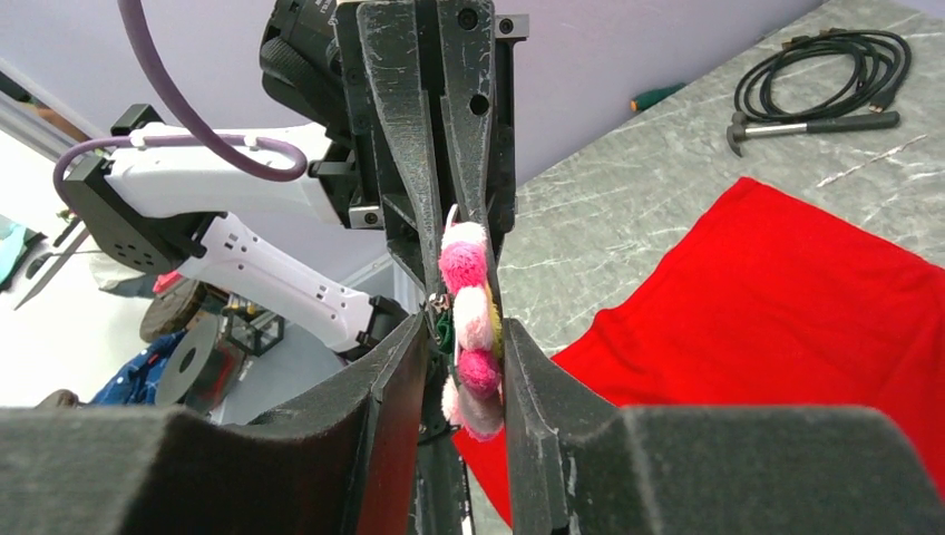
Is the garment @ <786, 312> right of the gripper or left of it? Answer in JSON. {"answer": "right"}
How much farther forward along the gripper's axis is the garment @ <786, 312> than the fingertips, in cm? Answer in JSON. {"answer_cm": 18.2}
